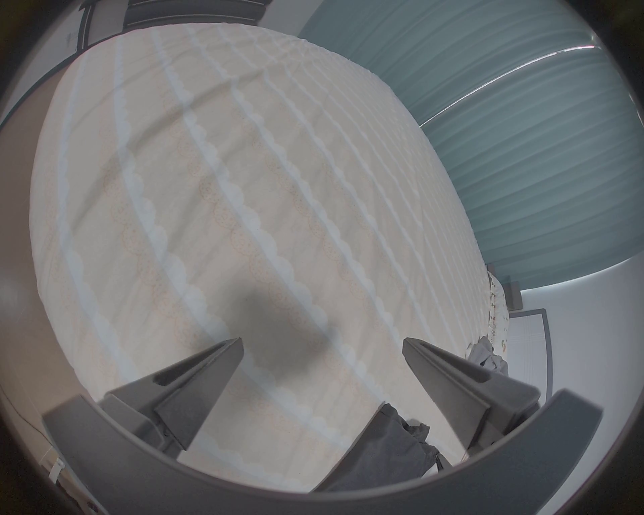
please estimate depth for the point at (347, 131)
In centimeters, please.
28 centimeters
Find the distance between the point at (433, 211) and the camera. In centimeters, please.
43 centimeters
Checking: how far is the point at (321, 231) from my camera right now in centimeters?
19 centimeters
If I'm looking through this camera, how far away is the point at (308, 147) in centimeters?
21 centimeters
